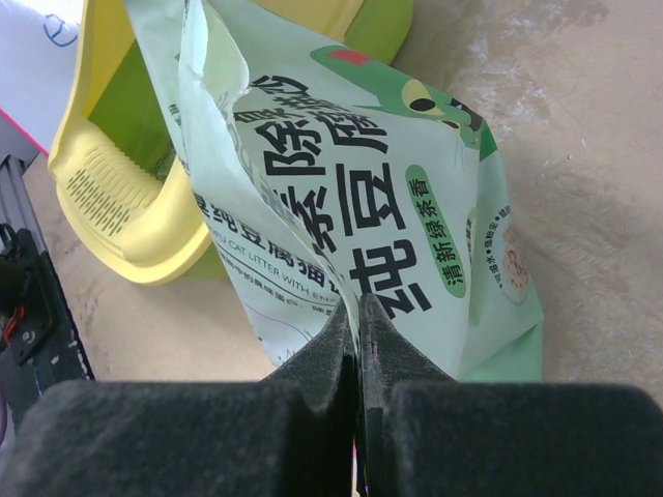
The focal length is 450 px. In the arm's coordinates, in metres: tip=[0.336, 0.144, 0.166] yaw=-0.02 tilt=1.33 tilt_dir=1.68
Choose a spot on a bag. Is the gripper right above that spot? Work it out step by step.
Bag: pixel (341, 159)
Where the gripper would land: (480, 367)
Error right in the image ≈ -0.003 m
Error up in the image ≈ 0.052 m
Image right, in the arm's axes = (cos(yaw), sin(yaw)) = (cos(-0.02), sin(-0.02)) = (1.000, -0.020)
Image up, in the arm's axes = (-sin(yaw), cos(yaw)) = (0.020, 1.000)
Move = error right × image right + error up × image up = -0.003 × (1.000, -0.020) + 0.052 × (0.020, 1.000) = (-0.002, 0.052) m
Goal = tip + move = (0.336, 0.144) + (-0.002, 0.052) = (0.334, 0.196) m
Distance to move = √((-0.002)² + 0.052²) = 0.052 m
Lined up (within 0.02 m)? 0.052 ≥ 0.02, so no
